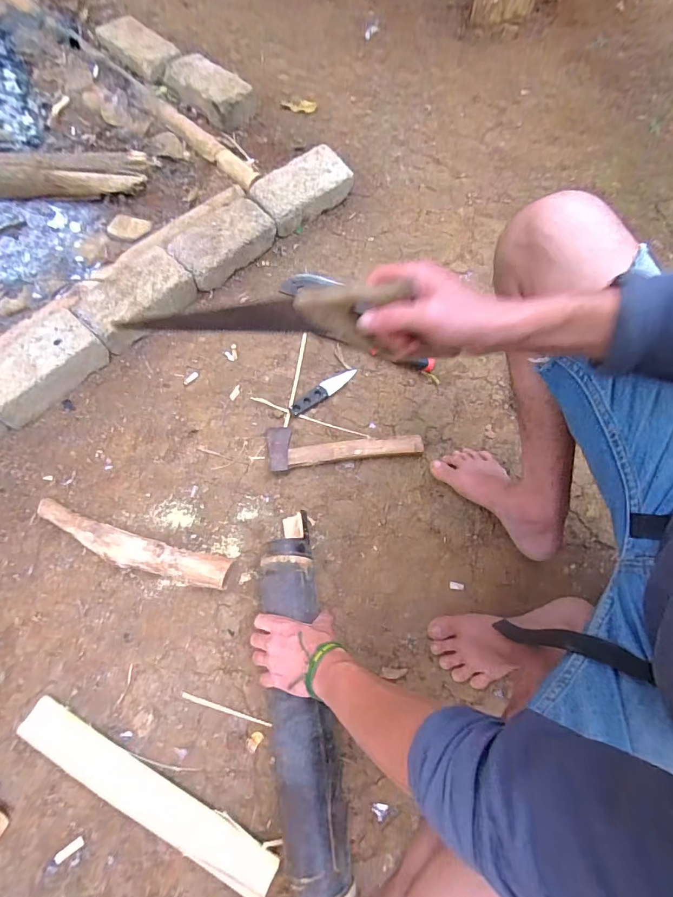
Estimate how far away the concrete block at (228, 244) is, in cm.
87.2
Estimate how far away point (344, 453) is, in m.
0.743
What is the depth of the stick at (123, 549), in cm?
66.9
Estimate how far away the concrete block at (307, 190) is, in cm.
92.9
